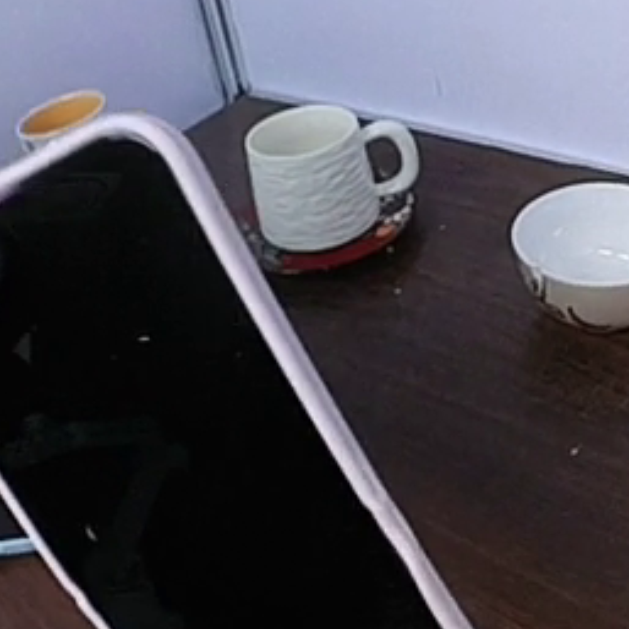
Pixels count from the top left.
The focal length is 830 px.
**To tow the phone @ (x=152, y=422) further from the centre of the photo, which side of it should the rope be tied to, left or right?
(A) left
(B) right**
(A)

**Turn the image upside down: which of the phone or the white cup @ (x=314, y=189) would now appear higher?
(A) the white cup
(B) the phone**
(B)

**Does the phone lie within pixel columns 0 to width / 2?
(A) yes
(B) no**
(A)

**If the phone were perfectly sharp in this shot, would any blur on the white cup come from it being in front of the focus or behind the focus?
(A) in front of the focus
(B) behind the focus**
(B)

